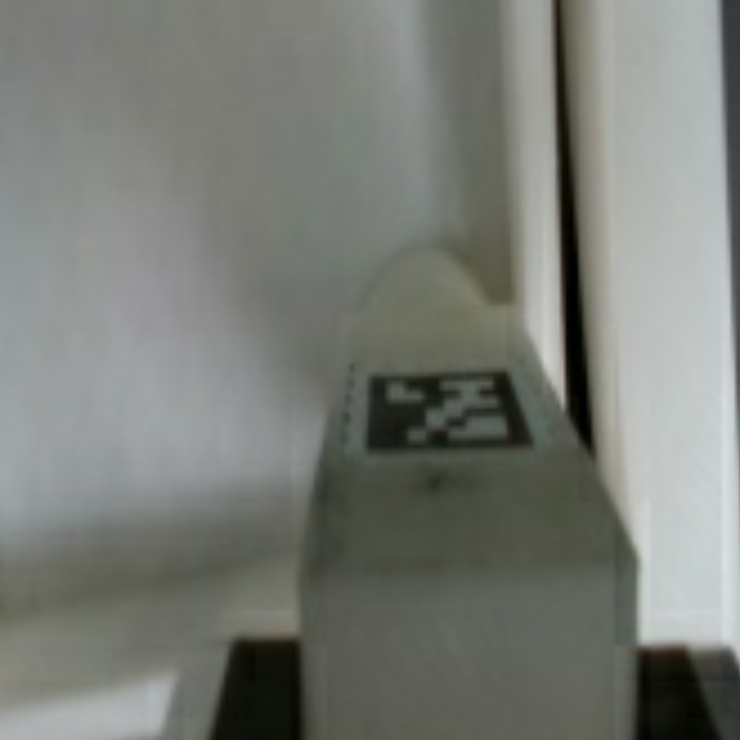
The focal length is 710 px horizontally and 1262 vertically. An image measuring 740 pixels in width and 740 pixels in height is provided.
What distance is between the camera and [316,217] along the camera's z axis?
0.149 metres

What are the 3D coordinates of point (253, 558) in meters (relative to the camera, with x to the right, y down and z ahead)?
(-0.026, 0.024, 0.162)

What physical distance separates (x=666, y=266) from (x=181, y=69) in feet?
0.316

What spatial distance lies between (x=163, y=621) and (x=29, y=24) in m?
0.077

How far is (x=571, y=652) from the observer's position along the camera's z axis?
6.6 cm

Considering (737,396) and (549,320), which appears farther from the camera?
(737,396)

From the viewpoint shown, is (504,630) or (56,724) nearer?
(504,630)

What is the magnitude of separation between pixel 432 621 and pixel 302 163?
0.092 meters

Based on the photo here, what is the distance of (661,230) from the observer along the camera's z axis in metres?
0.120

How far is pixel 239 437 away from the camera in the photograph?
158mm

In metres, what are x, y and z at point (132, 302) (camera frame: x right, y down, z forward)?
(-0.051, -0.008, 0.154)

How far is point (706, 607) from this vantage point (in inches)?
5.19

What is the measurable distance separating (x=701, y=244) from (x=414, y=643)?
8.0 cm

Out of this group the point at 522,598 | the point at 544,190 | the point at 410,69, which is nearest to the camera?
the point at 522,598

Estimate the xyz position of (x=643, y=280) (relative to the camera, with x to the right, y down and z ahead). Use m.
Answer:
(0.048, -0.009, 0.122)

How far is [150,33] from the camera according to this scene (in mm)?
144

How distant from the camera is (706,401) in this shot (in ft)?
0.409

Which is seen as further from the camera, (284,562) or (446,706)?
(284,562)

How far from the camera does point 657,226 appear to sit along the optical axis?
0.393 ft

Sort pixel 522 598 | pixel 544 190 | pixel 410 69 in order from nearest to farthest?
pixel 522 598 → pixel 544 190 → pixel 410 69

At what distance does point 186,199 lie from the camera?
15.0 cm

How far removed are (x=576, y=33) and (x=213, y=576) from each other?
0.102 m

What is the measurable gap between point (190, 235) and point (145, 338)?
17mm
